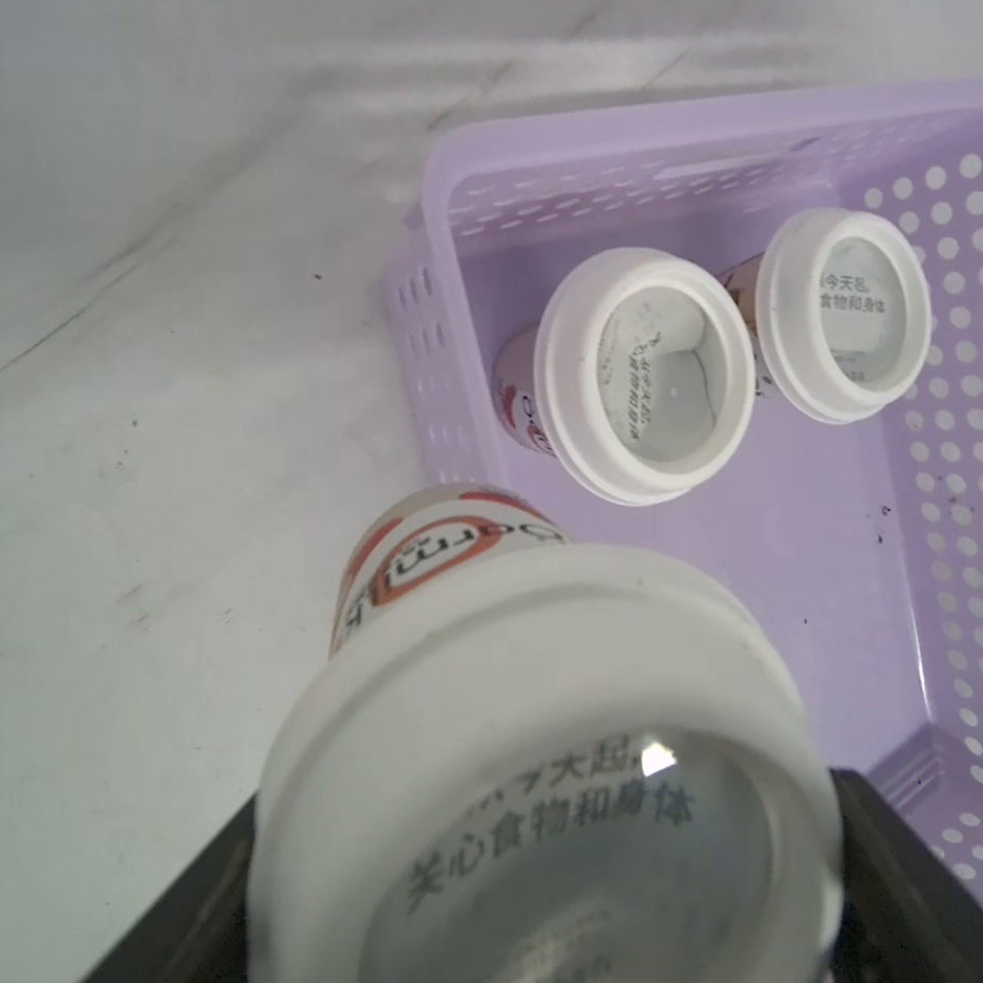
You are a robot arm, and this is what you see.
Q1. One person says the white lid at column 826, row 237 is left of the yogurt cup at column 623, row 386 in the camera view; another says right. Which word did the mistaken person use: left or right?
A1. Left

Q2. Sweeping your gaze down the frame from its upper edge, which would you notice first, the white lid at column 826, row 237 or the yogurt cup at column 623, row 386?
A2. The white lid

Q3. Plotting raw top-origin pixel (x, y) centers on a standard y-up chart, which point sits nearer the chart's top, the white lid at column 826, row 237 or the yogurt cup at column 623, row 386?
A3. The yogurt cup

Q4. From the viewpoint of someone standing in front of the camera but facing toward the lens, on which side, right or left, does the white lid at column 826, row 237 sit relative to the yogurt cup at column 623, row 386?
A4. Left

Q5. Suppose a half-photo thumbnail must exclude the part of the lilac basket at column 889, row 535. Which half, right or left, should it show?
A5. Left

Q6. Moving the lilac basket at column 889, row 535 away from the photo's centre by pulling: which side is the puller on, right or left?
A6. Right

